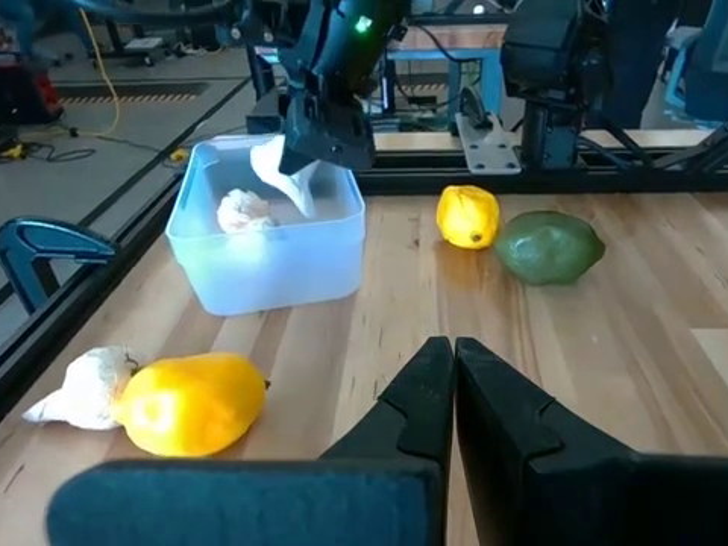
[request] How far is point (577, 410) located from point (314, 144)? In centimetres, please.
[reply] 21.1
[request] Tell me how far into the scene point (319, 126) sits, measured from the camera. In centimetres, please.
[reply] 29.0
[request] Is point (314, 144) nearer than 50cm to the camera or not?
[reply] Yes.
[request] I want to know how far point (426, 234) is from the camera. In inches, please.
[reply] 16.6
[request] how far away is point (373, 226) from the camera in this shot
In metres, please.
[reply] 0.439
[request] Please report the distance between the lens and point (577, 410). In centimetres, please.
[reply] 25.6
